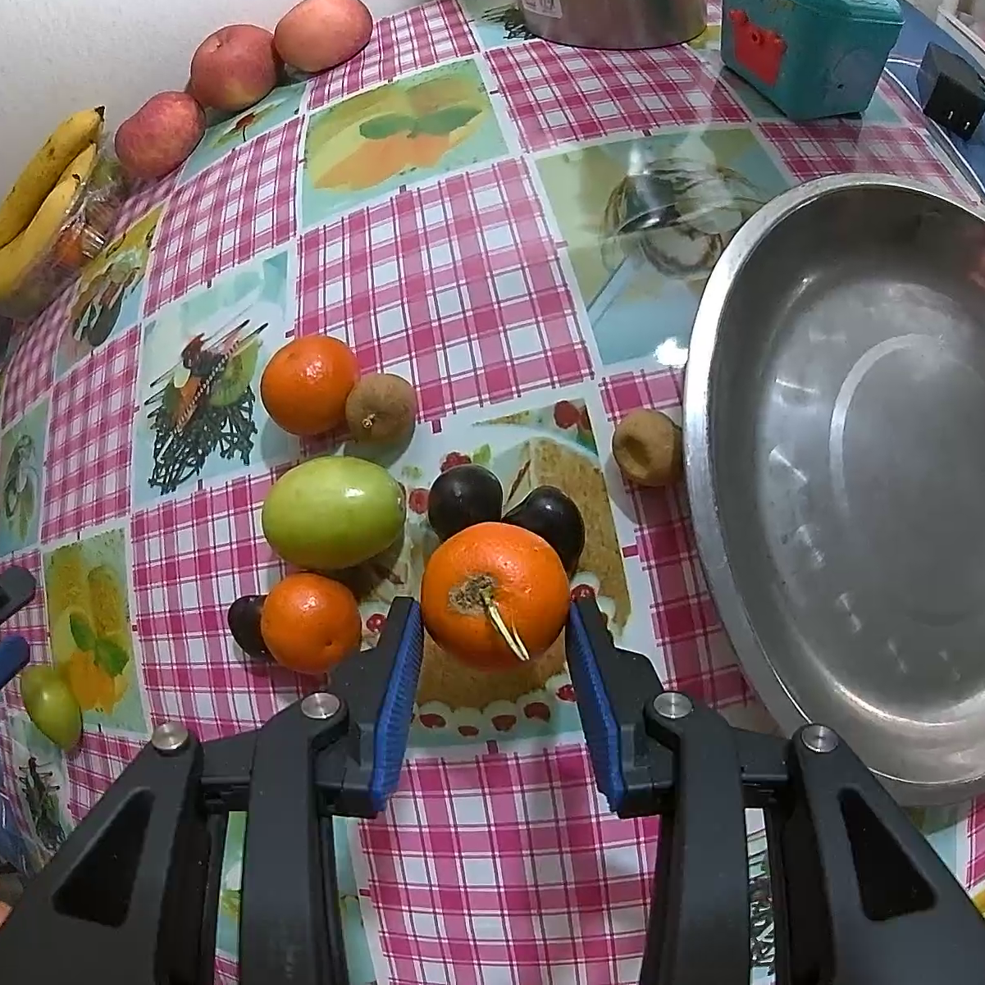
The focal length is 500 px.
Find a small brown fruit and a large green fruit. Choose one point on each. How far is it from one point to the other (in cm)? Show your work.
Small brown fruit: at (648, 449), depth ≈ 14.6 cm
Large green fruit: at (332, 512), depth ≈ 15.5 cm
Difference in the image plane ≈ 10.0 cm
Depth difference = 15.5 − 14.6 = 0.9 cm
Distance = √(difference in the image plane² + depth difference²) = √(10.0² + 0.9²) = 10.0 cm
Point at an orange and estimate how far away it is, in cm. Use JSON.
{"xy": [496, 606], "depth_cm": 10.4}
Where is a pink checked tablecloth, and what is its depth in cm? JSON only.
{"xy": [492, 863], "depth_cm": 14.7}
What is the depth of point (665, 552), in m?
0.160
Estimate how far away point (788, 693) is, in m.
0.112
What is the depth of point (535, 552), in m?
0.112
